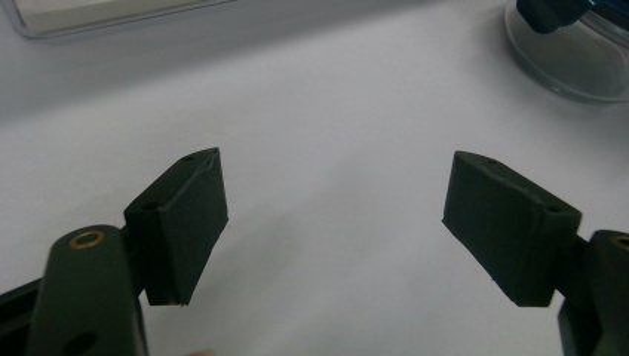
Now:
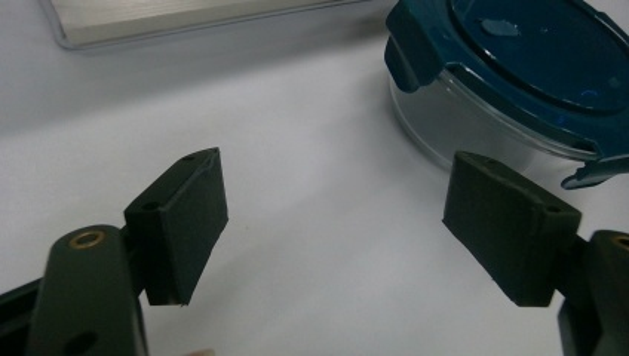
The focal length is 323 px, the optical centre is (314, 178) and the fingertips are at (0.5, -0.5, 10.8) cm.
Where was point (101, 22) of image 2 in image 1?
[64, 7]
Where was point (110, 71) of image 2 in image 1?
[78, 61]
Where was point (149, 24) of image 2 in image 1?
[119, 8]
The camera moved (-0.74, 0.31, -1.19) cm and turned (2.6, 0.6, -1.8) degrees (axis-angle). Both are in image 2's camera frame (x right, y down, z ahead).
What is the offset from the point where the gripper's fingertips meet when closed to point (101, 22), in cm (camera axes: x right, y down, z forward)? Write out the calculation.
Same point in image 1: (64, 7)
Lens distortion: small
With the camera's turn undone = (64, 7) rotated by (-2.6, -0.6, 1.8) degrees = (70, 16)
Disparity in x = 70 - 101 = -31 px
Pixels from centre = 70 - 314 = -244 px
Depth = (focal length · move right - pixels from centre · move ahead) / disparity = (323 · (-0.74) - (-244) · (-1.19)) / (-31) = (-239.02 - 290.36) / (-31) = -529.38 / (-31) = 17.1 cm
Right of the camera = (x - centre x) · depth / focal length = (101 - 314) · 17.1 / 323 = -11.3 cm
Down from the camera = (y - centre y) · depth / focal length = (22 - 178) · 17.1 / 323 = -8.3 cm
Offset = (right, down, depth) - fingertips = (-11.3, -8.3, 17.1) - (0.5, -0.5, 10.8) = (-11.8, -7.8, 6.3) cm
Between the fingers? no
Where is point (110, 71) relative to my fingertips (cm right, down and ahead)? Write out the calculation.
Same point in image 1: (78, 61)
Lens distortion: small
With the camera's turn undone = (78, 61) rotated by (-2.6, -0.6, 1.8) degrees = (80, 69)
Disparity in x = 80 - 110 = -30 px
Pixels from centre = 80 - 314 = -234 px
Depth = (focal length · move right - pixels from centre · move ahead) / disparity = (323 · (-0.74) - (-234) · (-1.19)) / (-30) = (-239.02 - 278.46) / (-30) = -517.48 / (-30) = 17.2 cm
Right of the camera = (x - centre x) · depth / focal length = (110 - 314) · 17.2 / 323 = -10.9 cm
Down from the camera = (y - centre y) · depth / focal length = (71 - 178) · 17.2 / 323 = -5.7 cm
Offset = (right, down, depth) - fingertips = (-10.9, -5.7, 17.2) - (0.5, -0.5, 10.8) = (-11.4, -5.2, 6.4) cm
Between the fingers? no
